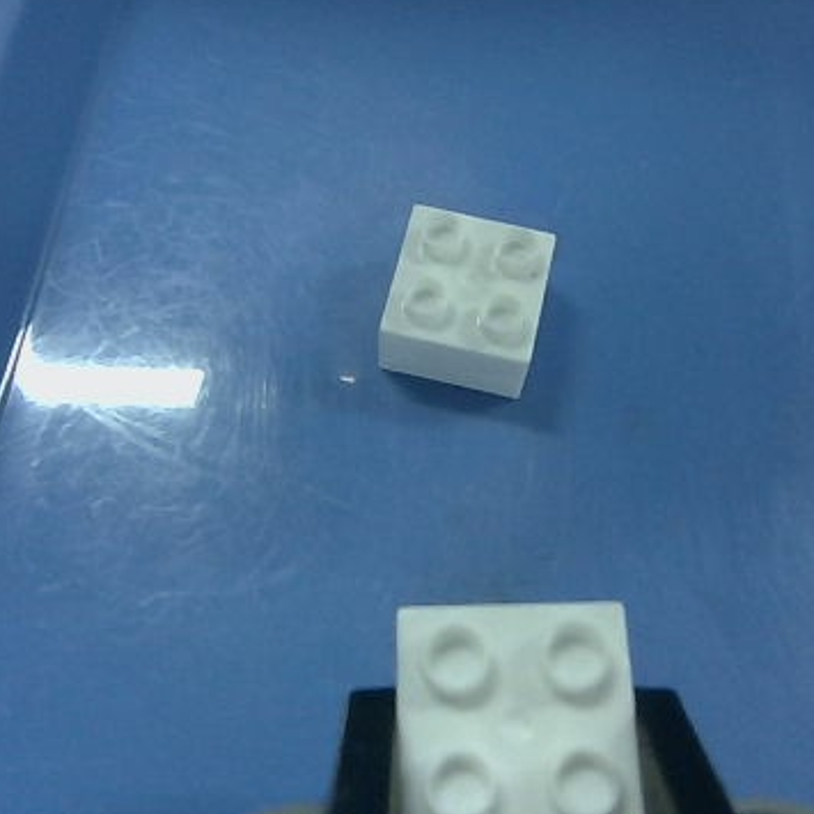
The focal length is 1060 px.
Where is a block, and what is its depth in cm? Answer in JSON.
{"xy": [517, 725], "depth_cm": 13.8}
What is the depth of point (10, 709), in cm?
20.1
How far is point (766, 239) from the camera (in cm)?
25.3
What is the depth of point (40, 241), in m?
0.24
